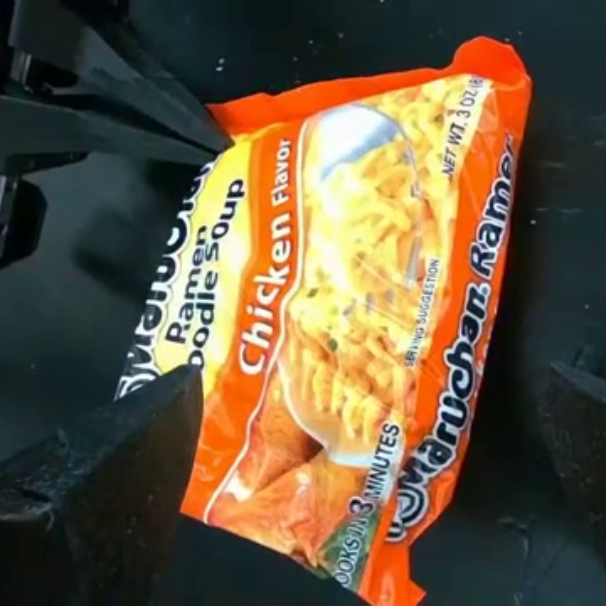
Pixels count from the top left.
Work out where to send the fingers, relative to themselves, to reach the packet at (x=335, y=337). In centimetres, please.
1.0 centimeters to the left, 0.0 centimeters up, 2.5 centimeters forward

